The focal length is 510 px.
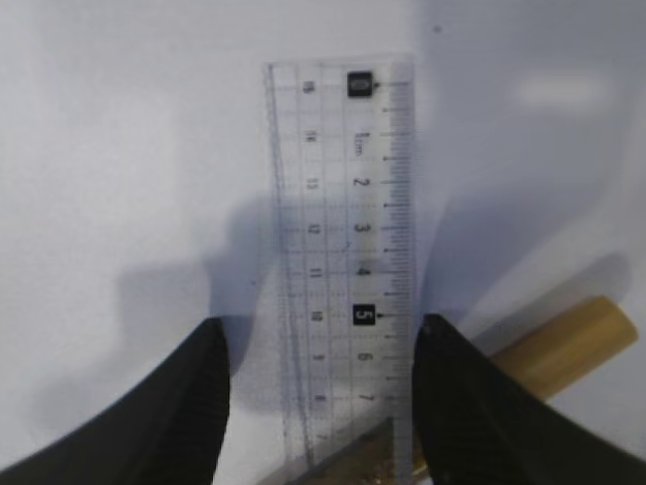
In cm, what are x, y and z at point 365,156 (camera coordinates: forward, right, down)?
(10.9, 0.9, -1.9)

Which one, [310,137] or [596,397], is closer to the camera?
[310,137]

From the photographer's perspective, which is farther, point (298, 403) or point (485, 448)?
point (298, 403)

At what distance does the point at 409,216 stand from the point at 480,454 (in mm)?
52

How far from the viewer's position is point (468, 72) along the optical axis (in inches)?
4.14

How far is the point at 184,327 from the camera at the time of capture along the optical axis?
0.398 ft

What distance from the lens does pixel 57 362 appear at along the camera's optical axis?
0.123m

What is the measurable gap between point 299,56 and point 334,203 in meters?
0.032

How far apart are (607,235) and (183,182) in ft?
0.320

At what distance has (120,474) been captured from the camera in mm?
64

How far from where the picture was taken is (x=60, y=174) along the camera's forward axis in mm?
108

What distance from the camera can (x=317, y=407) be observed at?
0.129 meters

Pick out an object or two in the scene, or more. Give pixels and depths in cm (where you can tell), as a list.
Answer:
- gold glue stick [571,342]: 11.8 cm
- clear ruler [342,255]

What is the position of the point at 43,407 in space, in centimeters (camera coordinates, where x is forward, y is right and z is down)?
(12.7, -6.8, 4.0)

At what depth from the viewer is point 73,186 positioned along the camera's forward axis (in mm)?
109

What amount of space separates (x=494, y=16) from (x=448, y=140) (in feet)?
0.085

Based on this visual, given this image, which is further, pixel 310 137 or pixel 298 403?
pixel 298 403

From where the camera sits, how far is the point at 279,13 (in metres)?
0.100
